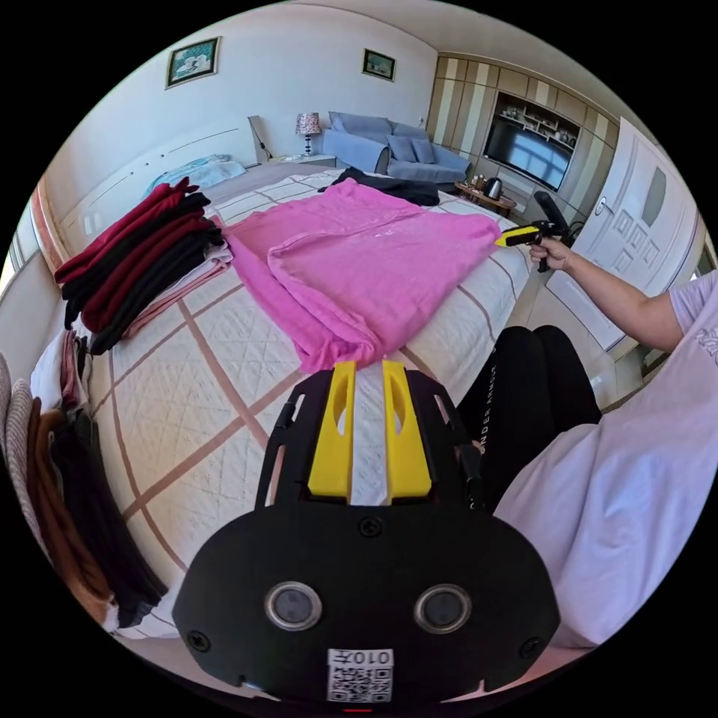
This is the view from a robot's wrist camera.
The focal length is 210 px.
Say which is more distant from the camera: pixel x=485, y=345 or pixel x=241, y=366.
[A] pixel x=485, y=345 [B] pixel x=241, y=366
A

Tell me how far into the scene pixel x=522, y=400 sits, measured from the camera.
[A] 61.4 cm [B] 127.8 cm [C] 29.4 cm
C

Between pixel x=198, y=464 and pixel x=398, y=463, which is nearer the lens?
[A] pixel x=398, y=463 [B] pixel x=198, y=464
A

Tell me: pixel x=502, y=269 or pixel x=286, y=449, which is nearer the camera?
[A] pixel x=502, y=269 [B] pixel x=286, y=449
B

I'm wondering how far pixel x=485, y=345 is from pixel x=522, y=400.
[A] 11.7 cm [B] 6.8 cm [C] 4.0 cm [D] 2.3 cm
A

